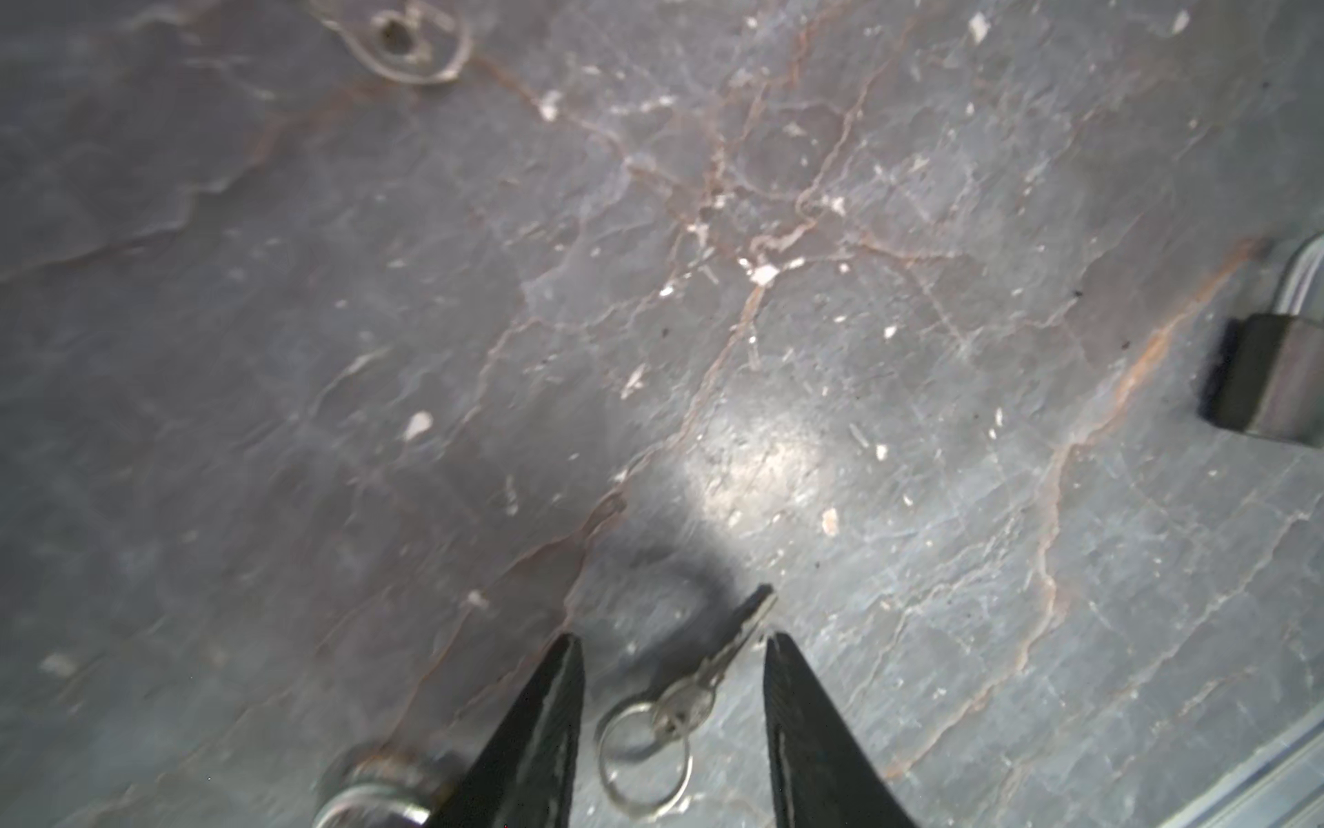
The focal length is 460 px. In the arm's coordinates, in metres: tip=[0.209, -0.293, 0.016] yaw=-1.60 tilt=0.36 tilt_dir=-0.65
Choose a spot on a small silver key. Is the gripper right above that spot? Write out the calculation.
Small silver key: pixel (719, 656)
Spot straight below the gripper: (657, 636)
Offset right in the image ~ 0.015 m
Offset up in the image ~ -0.008 m
Image right, in the arm's axes = (cos(yaw), sin(yaw)) = (cos(-1.60), sin(-1.60)) = (-0.029, -1.000)
Image up, in the arm's axes = (-sin(yaw), cos(yaw)) = (1.000, -0.029)
Move = offset right * image right + offset up * image up = 0.015 * (-0.029, -1.000) + (-0.008) * (1.000, -0.029) = (-0.008, -0.015) m
New position = tip + move = (0.209, -0.293) + (-0.008, -0.015) = (0.201, -0.308) m
Length of the move = sqrt((-0.008)**2 + (-0.015)**2) = 0.017 m
Lined up (within 0.02 m)? 0.017 < 0.02, so yes
